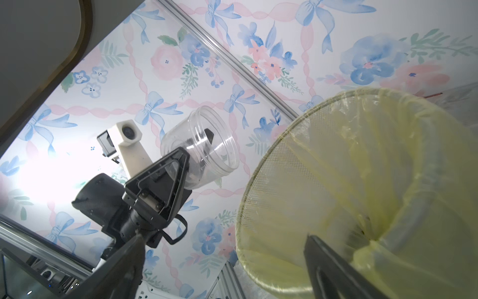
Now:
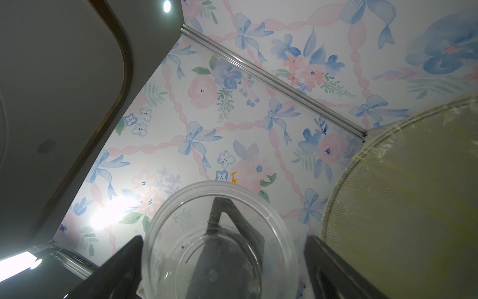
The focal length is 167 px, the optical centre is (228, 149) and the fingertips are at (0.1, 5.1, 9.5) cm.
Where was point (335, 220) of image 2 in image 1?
[257, 184]
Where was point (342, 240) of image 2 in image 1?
[260, 200]
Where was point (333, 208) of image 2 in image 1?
[257, 176]
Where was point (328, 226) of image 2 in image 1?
[250, 189]
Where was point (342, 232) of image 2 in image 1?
[260, 194]
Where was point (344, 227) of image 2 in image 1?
[263, 190]
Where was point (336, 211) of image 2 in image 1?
[259, 178]
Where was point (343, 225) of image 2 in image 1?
[262, 189]
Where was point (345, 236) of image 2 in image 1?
[262, 197]
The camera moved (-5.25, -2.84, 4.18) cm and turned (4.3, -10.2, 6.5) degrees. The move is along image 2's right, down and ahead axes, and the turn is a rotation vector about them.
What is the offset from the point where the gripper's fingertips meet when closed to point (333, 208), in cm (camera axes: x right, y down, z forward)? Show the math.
In image 1: (257, 176)
Lens distortion: small
Corrected for the turn = (257, 176) rotated by (-4.3, 10.2, -6.5) degrees = (293, 185)
Shift in x = 293 - 333 = -40 px
Pixels from centre = 293 - 228 = 65 px
Depth = (focal length * move right - pixels from centre * move ahead) / shift = (167 * (-5.25) - 65 * 4.18) / (-40) = (-876.75 - 271.7) / (-40) = -1148.45 / (-40) = 28.7 cm
Right of the camera ~ 18.0 cm
Down from the camera ~ 9.5 cm
From the fingertips = (right, down, depth) - fingertips = (18.0, 9.5, 28.7) - (0.1, 5.1, 9.5) = (17.9, 4.4, 19.2) cm
Between the fingers? no
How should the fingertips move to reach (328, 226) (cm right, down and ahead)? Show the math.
In image 1: (250, 189)
Lens distortion: small
Corrected for the turn = (250, 189) rotated by (-4.3, 10.2, -6.5) degrees = (288, 200)
Shift in x = 288 - 328 = -40 px
Pixels from centre = 288 - 228 = 60 px
Depth = (focal length * move right - pixels from centre * move ahead) / shift = (167 * (-5.25) - 60 * 4.18) / (-40) = (-876.75 - 250.8) / (-40) = -1127.55 / (-40) = 28.2 cm
Right of the camera ~ 16.9 cm
Down from the camera ~ 12.2 cm
From the fingertips = (right, down, depth) - fingertips = (16.9, 12.2, 28.2) - (0.1, 5.1, 9.5) = (16.8, 7.1, 18.7) cm
Between the fingers? no
